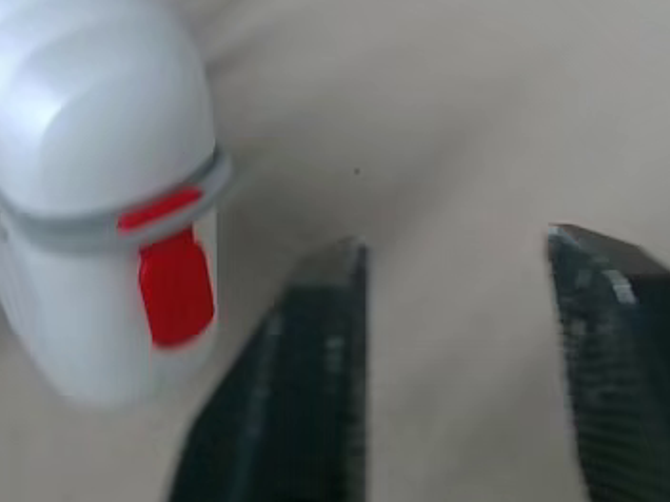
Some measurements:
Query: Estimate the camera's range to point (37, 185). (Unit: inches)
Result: 4.9 in.
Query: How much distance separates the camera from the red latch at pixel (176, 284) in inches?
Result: 5.8 in.
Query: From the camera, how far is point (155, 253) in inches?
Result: 5.5 in.
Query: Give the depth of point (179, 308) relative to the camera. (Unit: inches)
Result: 5.9 in.
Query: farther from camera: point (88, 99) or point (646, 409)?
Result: Point (88, 99).
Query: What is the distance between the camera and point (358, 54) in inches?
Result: 12.0 in.
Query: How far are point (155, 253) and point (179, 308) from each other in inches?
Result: 0.6 in.
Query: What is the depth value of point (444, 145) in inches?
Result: 10.7 in.
